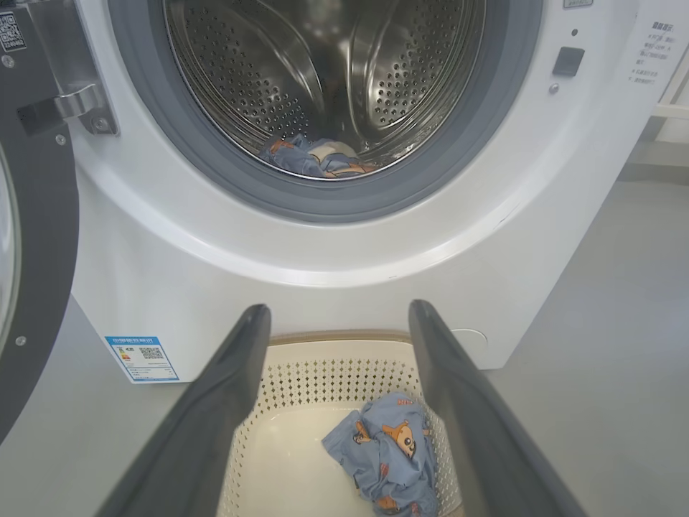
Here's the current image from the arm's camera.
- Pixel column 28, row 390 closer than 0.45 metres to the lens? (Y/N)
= Y
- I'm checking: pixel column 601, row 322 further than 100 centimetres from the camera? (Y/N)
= N
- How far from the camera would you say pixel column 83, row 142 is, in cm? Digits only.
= 29.1
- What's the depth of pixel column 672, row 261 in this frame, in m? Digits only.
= 0.848
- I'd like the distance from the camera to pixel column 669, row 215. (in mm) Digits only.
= 1023
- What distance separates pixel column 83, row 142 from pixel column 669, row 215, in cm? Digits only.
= 140.2
